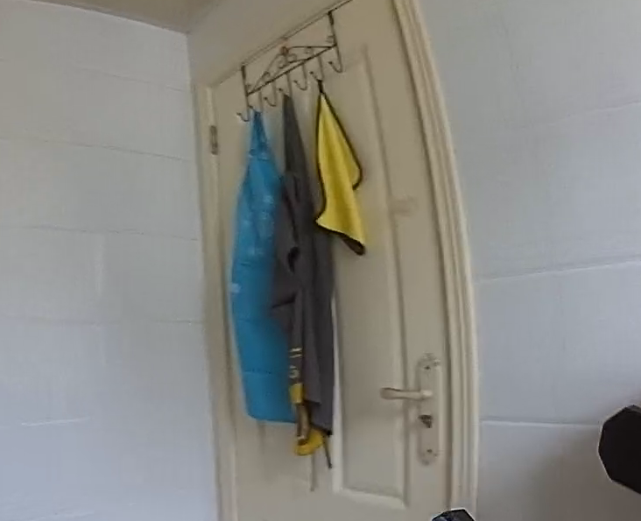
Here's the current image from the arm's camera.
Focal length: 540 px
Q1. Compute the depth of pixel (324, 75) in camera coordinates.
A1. approximately 161 cm

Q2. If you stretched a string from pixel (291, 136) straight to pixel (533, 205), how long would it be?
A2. approximately 78 cm

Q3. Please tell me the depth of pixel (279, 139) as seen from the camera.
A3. approximately 174 cm

